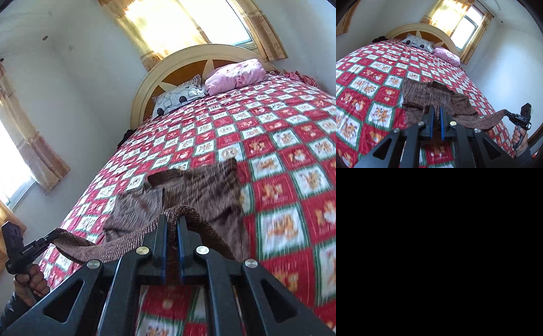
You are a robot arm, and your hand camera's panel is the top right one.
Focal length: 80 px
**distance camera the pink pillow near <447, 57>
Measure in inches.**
It's about 54.6 in away.

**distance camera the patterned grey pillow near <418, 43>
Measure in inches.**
It's about 48.9 in away.

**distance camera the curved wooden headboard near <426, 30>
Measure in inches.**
It's about 52.6 in away.

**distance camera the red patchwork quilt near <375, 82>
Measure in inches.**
It's about 10.5 in away.

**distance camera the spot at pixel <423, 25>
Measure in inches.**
It's about 49.1 in away.

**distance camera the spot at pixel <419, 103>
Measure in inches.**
It's about 12.1 in away.

